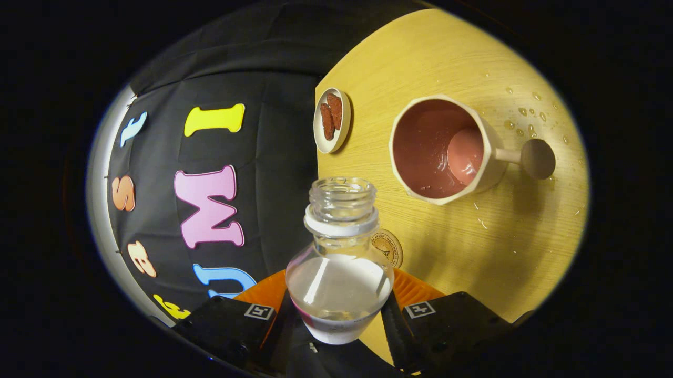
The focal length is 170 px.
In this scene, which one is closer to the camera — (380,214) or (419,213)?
(419,213)

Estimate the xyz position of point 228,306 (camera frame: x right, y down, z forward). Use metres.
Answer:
(-0.059, 0.067, 0.056)

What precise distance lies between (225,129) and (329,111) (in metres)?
0.466

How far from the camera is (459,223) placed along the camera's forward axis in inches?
6.60

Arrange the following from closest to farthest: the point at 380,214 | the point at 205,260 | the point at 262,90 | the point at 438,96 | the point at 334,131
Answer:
1. the point at 438,96
2. the point at 380,214
3. the point at 334,131
4. the point at 205,260
5. the point at 262,90

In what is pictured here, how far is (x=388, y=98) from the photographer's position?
245 millimetres

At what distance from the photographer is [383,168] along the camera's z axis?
0.291 metres

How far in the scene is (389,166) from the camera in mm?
274

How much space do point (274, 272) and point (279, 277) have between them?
0.668 meters

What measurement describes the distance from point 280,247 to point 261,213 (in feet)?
0.584

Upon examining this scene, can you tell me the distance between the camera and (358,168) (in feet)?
1.193

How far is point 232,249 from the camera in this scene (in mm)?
570

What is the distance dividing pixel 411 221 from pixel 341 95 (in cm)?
35.1

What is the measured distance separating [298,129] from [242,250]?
62.4 centimetres

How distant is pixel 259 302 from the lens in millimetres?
70

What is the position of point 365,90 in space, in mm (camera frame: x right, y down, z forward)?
(51, -254, 294)

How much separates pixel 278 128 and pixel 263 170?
8.44 inches

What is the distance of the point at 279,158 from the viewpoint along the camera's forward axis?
64.2cm

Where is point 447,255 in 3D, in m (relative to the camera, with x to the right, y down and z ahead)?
(0.141, 0.091, 0.183)

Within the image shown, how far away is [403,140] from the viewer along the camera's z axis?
0.122 m

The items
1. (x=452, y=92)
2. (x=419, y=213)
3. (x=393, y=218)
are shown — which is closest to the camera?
(x=452, y=92)

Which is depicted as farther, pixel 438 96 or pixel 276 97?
pixel 276 97

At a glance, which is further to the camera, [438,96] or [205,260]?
[205,260]
